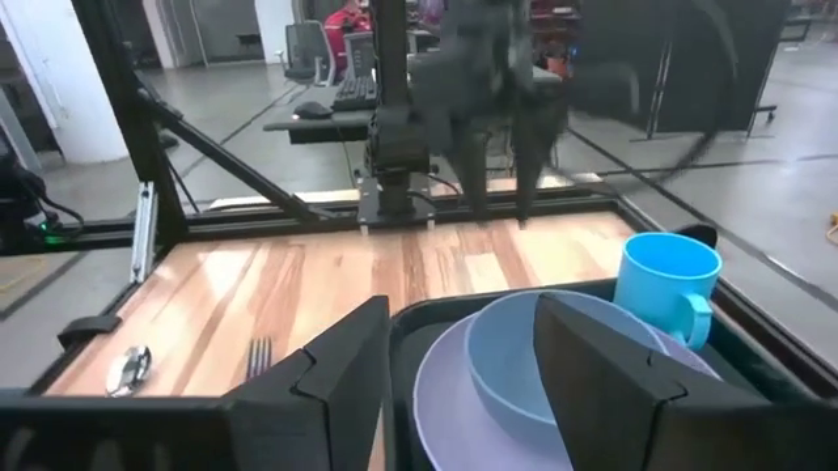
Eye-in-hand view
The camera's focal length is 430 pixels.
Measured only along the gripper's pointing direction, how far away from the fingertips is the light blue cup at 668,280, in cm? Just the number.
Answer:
25.1
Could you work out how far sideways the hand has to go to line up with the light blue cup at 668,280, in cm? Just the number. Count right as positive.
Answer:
21.4
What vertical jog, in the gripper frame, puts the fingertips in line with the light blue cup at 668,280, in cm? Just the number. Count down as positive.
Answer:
11.5
